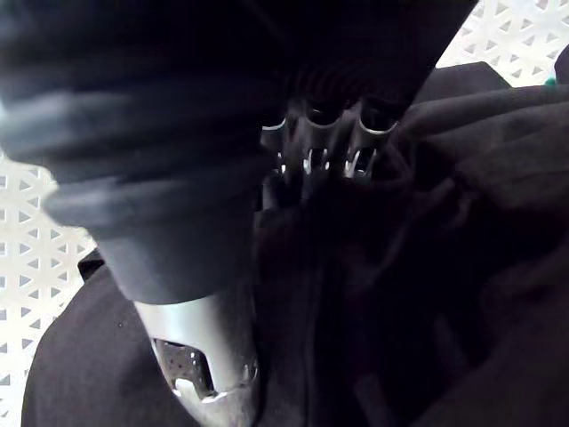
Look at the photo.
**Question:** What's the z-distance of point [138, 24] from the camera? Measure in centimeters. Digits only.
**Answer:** 3.2

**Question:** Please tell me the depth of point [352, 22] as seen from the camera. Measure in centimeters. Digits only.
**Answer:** 5.0

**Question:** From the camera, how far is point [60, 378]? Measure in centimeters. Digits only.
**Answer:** 9.4

